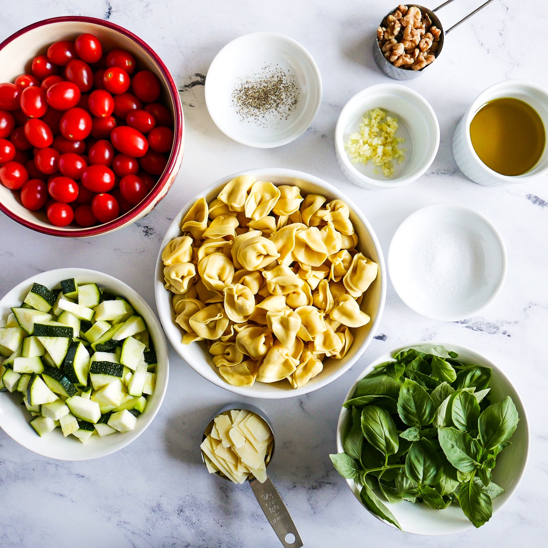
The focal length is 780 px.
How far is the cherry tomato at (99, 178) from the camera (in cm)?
60.7
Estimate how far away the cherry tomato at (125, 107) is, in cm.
61.9
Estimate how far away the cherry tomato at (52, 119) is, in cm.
61.3
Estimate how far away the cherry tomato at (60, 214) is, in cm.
60.8
